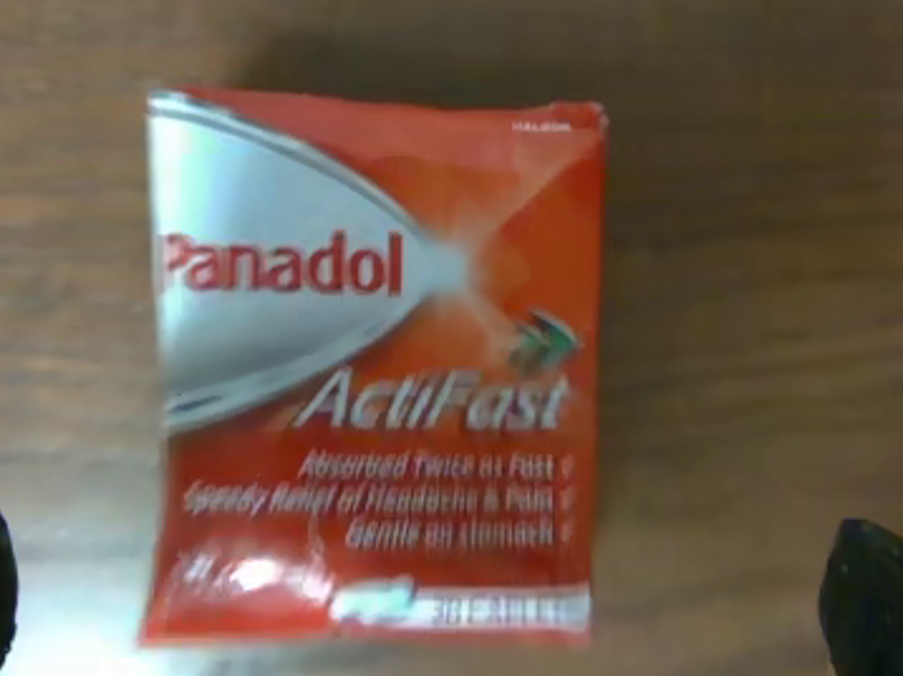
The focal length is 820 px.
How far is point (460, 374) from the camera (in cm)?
12.0
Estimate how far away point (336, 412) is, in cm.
11.8
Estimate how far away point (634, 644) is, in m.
0.154
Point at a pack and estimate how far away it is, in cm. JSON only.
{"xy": [382, 230], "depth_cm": 12.1}
